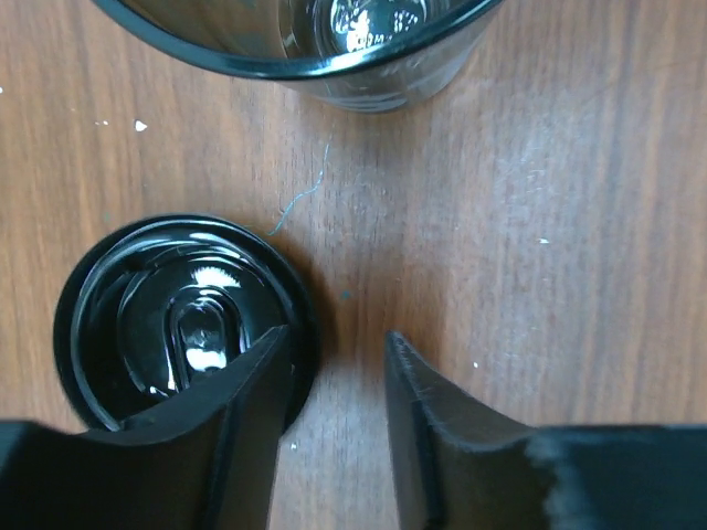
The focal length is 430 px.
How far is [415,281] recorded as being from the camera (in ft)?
0.501

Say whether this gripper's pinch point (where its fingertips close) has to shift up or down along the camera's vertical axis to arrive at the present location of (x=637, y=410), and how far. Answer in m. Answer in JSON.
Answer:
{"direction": "down", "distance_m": 0.024}

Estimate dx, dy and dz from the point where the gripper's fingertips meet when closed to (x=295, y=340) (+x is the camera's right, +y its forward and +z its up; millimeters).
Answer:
(-14, 2, -1)

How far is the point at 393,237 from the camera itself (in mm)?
152

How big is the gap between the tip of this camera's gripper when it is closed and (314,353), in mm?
12

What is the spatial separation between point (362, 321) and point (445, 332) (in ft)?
0.099

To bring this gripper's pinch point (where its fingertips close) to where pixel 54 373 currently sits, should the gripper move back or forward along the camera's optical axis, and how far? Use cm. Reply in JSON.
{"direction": "forward", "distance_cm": 3.5}

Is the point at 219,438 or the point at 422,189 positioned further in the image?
the point at 422,189

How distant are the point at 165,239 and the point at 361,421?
0.097 meters

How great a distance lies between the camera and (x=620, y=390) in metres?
0.147

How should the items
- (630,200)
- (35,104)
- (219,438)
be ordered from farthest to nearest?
(35,104), (630,200), (219,438)

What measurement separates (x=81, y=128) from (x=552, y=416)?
0.680 ft

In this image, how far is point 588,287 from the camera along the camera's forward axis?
0.144 m

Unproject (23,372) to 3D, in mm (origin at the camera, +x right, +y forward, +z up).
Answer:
(-147, 186, -45)

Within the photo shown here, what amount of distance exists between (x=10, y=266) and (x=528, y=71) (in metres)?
0.215

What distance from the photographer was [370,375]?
0.160m

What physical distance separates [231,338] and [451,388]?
0.093 meters

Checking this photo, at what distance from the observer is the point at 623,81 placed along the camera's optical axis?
134mm

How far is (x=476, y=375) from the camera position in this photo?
0.505ft

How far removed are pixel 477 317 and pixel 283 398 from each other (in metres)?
0.072

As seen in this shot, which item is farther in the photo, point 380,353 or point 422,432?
point 380,353

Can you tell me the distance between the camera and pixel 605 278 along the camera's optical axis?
14.3cm

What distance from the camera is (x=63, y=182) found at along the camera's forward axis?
0.170m

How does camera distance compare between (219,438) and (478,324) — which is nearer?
(219,438)

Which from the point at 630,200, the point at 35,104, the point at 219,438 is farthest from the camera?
the point at 35,104

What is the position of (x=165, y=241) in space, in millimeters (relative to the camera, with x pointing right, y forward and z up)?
(-67, 148, 9)

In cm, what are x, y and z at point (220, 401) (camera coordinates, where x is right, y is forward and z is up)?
(-2.8, 8.5, -2.6)
